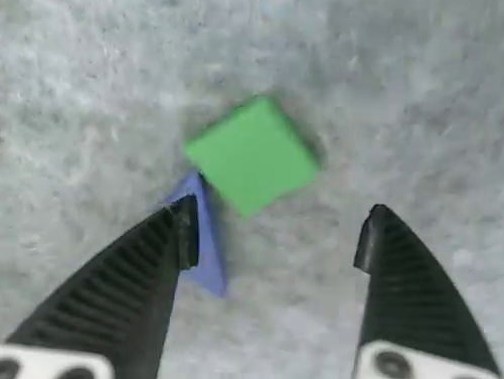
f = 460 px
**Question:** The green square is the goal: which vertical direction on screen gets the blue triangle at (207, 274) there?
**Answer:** up

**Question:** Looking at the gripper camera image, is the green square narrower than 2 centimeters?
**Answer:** nope

